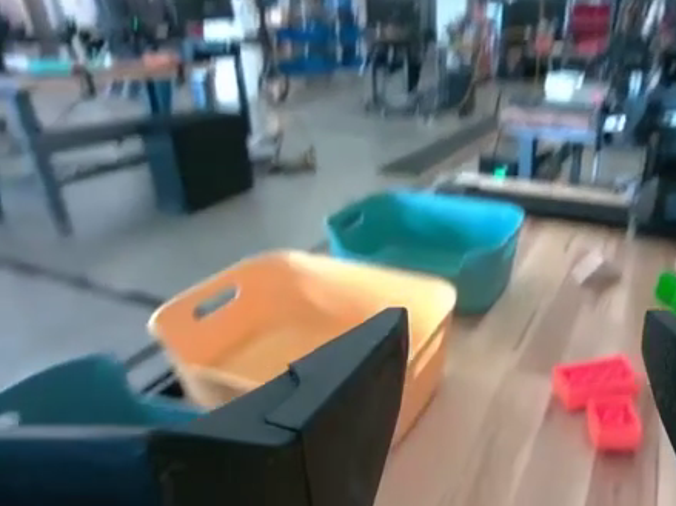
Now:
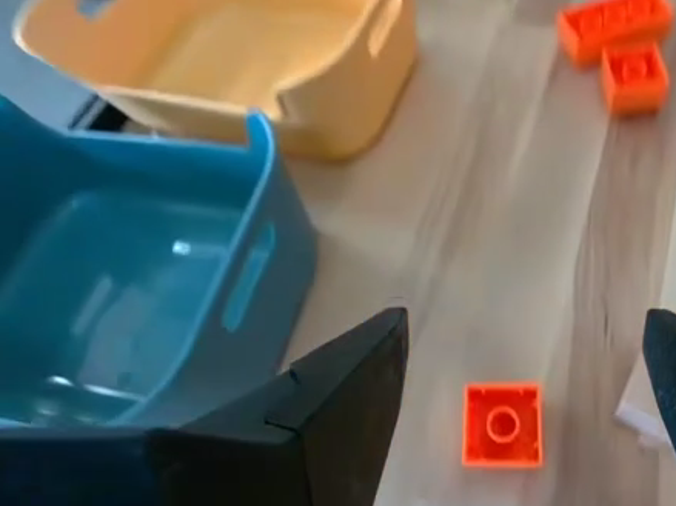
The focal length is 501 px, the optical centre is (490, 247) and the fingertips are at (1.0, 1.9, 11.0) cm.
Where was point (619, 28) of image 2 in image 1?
[600, 384]
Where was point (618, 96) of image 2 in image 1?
[602, 435]
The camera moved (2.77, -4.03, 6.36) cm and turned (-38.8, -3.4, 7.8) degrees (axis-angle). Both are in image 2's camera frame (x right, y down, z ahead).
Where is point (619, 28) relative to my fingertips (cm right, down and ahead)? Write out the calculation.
Same point in image 1: (600, 384)
Lens distortion: small, but the parallax is too slight for a reliable depth
Estimated depth ~ 30.5 cm
Right of the camera ~ 8.0 cm
Down from the camera ~ -13.5 cm
Offset = (right, down, depth) - fingertips = (8.0, -13.5, 30.5) - (1.0, 1.9, 11.0) = (7.0, -15.4, 19.5) cm
If I closed now, would that point be between the fingertips? no
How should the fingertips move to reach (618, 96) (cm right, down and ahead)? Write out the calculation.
Same point in image 1: (602, 435)
Lens distortion: small, but the parallax is too slight for a reliable depth
Estimated depth ~ 28.5 cm
Right of the camera = (x - centre x) * depth / focal length = (618 - 490) * 28.5 / 501 = 7.3 cm
Down from the camera = (y - centre y) * depth / focal length = (96 - 247) * 28.5 / 501 = -8.6 cm
Offset = (right, down, depth) - fingertips = (7.3, -8.6, 28.5) - (1.0, 1.9, 11.0) = (6.3, -10.5, 17.5) cm
If I closed now, would that point be between the fingertips? no
